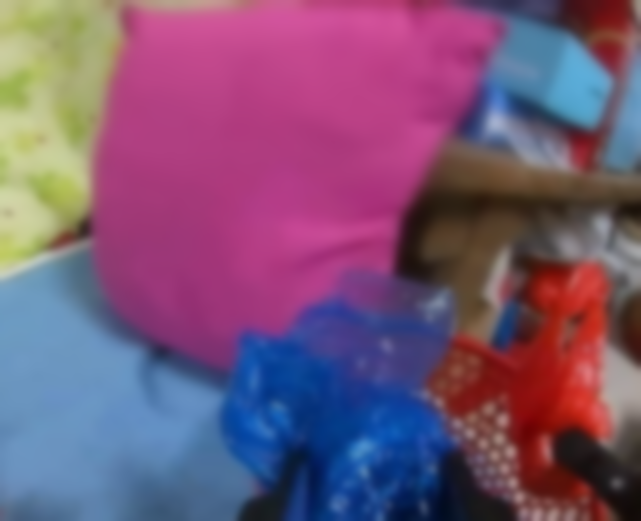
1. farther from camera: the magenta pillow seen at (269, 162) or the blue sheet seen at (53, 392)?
blue sheet
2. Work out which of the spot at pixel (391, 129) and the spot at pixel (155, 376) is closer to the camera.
spot at pixel (391, 129)
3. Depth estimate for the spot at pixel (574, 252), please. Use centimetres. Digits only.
101.5
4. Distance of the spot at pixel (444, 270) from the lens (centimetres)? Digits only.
56.2
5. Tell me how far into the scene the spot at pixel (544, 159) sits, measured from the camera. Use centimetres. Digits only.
51.7
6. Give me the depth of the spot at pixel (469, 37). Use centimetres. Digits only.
23.5
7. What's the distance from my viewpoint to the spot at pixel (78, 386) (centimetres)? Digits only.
37.8
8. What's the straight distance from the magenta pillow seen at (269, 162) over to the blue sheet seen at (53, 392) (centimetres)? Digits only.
33.0
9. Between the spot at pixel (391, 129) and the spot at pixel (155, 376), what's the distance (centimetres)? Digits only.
33.3
